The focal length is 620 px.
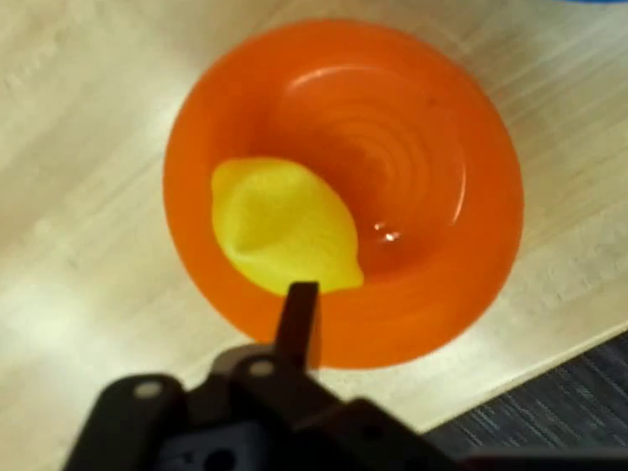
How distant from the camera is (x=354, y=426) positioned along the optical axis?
9.0 cm

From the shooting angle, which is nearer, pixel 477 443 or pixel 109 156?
pixel 109 156

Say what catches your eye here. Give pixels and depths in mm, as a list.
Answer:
- yellow lemon (278, 225): 209 mm

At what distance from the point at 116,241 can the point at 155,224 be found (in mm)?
22

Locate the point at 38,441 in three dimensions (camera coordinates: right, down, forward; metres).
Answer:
(-0.145, 0.110, 0.345)

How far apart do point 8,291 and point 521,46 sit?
0.851 feet

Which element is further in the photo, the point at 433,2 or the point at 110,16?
the point at 110,16

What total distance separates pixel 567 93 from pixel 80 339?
248 millimetres

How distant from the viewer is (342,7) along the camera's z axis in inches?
9.01

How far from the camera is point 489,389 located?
0.875ft

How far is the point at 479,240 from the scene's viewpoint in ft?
0.71

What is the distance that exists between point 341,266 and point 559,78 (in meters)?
0.10

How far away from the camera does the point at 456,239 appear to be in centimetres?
22.7

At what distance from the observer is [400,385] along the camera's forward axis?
27.7 centimetres

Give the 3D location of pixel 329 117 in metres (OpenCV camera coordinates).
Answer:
(0.006, -0.045, 0.236)

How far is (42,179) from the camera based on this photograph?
11.32 inches

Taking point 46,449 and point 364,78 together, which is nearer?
point 364,78

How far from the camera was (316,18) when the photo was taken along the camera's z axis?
232 mm
